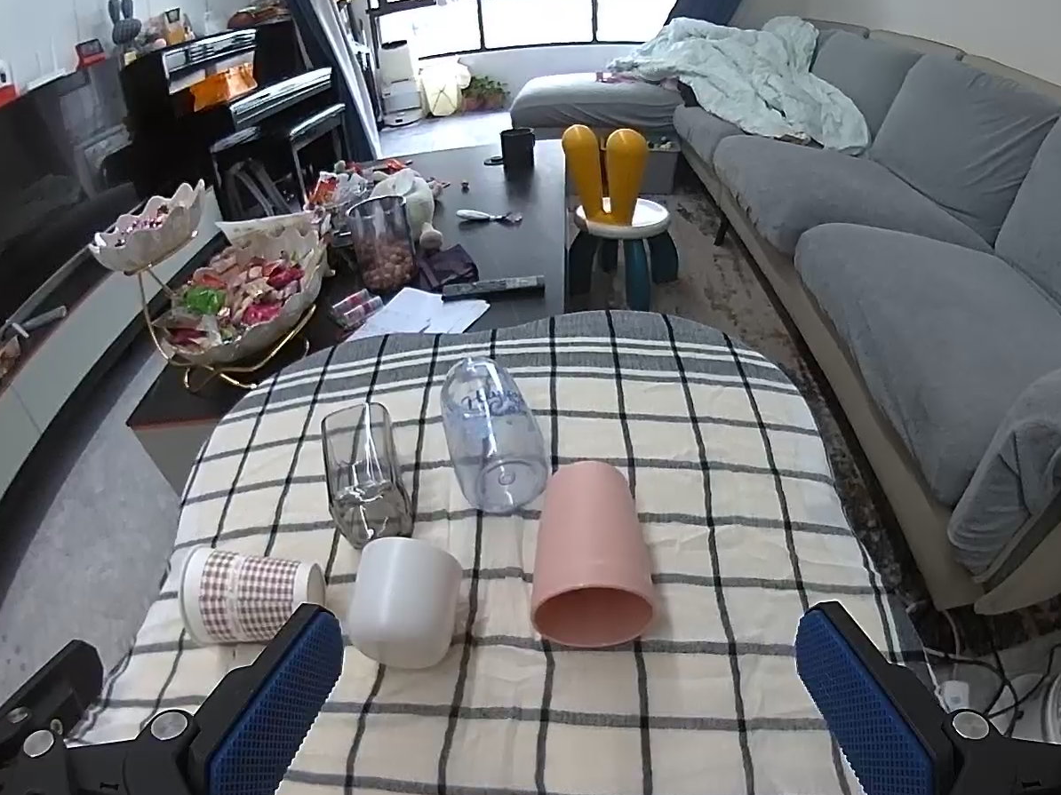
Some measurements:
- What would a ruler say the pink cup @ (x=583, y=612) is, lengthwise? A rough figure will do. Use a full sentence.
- Lengthwise, the pink cup @ (x=583, y=612) comes in at around 12 centimeters.
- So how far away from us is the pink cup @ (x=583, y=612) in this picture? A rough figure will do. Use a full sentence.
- From the look of it, the pink cup @ (x=583, y=612) is 34 centimeters from the camera.
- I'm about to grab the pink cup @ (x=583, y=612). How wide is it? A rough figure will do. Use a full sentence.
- From the image, the width of the pink cup @ (x=583, y=612) is estimated at 7 centimeters.
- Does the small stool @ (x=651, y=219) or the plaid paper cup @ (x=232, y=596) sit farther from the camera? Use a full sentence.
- From the camera's viewpoint, the farther of the small stool @ (x=651, y=219) and the plaid paper cup @ (x=232, y=596) is the small stool.
